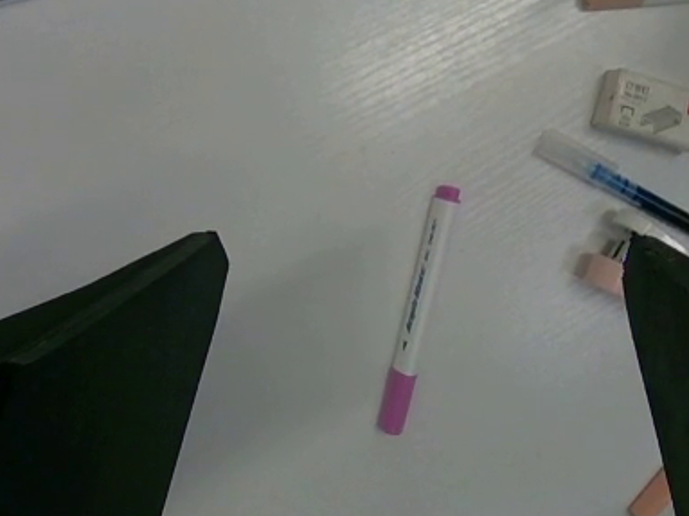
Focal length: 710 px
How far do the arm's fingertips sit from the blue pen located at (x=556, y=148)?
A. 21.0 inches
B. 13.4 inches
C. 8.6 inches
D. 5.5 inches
C.

